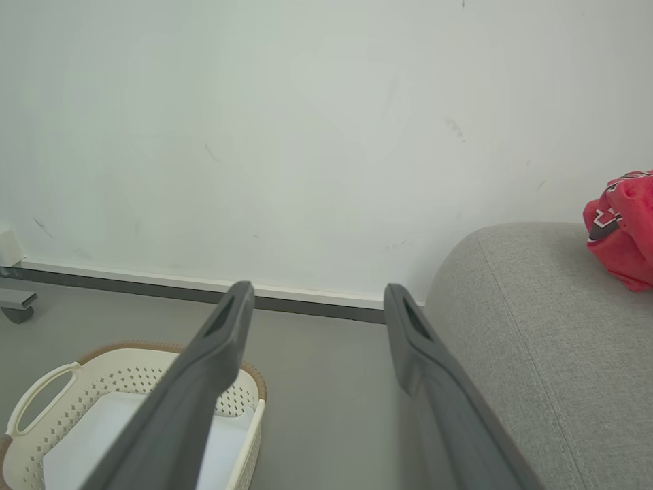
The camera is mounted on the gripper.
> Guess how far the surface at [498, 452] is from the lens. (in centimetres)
~5.4 cm
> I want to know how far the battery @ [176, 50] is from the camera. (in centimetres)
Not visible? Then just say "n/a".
n/a
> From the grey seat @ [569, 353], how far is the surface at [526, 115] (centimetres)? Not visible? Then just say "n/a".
~39.4 cm
